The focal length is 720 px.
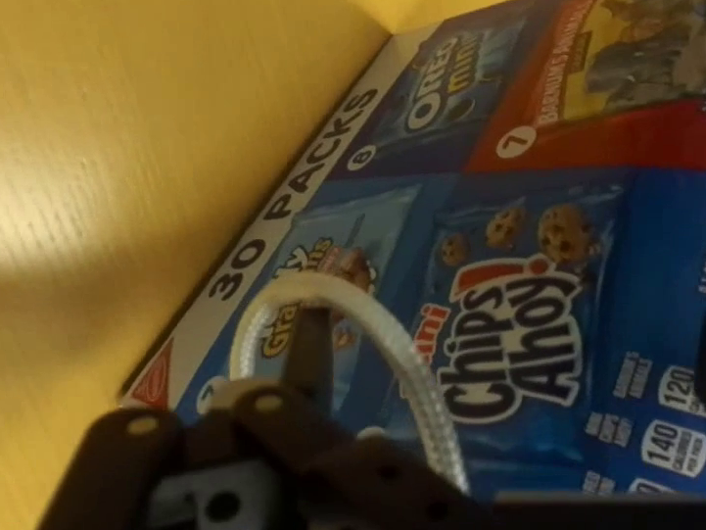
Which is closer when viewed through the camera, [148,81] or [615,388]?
[615,388]

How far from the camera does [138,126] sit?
0.301 meters

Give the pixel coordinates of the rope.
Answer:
(366, 309)

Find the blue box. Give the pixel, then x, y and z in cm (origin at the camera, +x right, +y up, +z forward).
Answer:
[665,223], at (7.9, 1.0, 17.9)

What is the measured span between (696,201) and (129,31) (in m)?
0.228

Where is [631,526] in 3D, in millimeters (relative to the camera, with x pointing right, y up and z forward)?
(35, -33, 91)

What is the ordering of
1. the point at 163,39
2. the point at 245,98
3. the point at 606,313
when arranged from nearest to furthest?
the point at 606,313 → the point at 163,39 → the point at 245,98

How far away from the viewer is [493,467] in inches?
6.54

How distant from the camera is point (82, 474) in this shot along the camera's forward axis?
0.100 meters

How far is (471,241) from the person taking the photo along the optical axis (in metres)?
0.220

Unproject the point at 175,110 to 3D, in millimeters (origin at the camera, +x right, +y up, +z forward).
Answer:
(-76, 67, 311)

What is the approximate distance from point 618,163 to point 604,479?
0.094m

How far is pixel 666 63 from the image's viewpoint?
0.220m

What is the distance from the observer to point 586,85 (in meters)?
0.239

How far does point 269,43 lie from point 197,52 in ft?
0.126

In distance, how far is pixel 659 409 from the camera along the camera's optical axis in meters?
0.152

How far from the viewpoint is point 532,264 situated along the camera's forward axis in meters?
0.197

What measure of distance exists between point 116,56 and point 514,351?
0.677ft

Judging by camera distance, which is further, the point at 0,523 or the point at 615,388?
the point at 0,523
